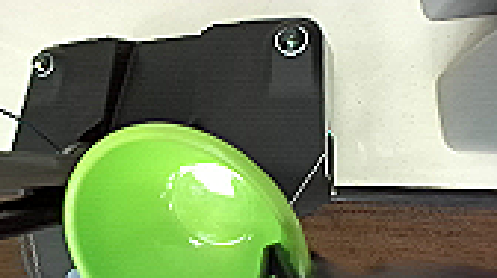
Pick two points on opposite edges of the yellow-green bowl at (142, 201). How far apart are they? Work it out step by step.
True span ≈ 11.7 cm
Opposite edges: (66, 201), (285, 201)
Span in pixels = 285 - 66 = 219 px
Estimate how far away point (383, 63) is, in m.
0.68
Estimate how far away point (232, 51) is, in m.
0.48
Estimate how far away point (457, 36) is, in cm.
63.9
